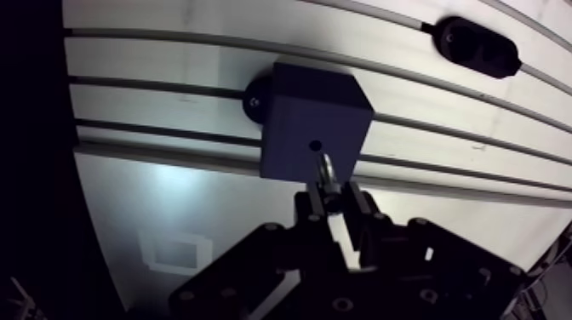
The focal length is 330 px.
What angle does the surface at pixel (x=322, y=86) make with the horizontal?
approx. 86°
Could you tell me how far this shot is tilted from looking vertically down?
approx. 33°
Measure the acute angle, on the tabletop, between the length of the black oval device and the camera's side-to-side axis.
approx. 12°
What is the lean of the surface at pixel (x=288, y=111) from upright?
approx. 90°
